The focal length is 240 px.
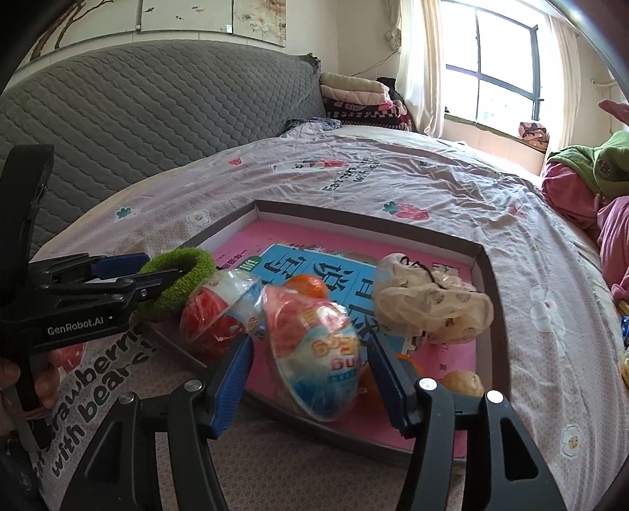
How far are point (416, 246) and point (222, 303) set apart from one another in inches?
8.44

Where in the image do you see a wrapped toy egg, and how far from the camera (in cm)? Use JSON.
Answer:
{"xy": [315, 346], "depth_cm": 10.7}

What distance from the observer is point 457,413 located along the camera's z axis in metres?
0.061

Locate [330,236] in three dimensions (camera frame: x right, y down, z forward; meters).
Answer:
(0.021, -0.046, 0.286)

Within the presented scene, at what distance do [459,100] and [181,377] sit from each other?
355.1cm

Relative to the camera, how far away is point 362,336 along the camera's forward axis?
17.2cm

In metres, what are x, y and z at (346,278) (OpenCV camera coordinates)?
(0.032, 0.003, 0.225)

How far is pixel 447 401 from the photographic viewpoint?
0.063 metres

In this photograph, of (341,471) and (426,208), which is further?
(426,208)

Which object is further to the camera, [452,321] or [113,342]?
[113,342]

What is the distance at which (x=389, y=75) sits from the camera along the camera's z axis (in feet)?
5.772

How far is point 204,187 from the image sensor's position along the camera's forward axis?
0.435m

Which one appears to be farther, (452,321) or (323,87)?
(323,87)

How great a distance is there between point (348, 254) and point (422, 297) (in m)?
0.130

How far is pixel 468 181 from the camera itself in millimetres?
468

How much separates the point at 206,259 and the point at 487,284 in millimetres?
246

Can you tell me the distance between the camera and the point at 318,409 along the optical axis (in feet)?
0.335

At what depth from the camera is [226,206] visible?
1.157ft

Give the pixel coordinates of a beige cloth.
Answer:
(429, 299)
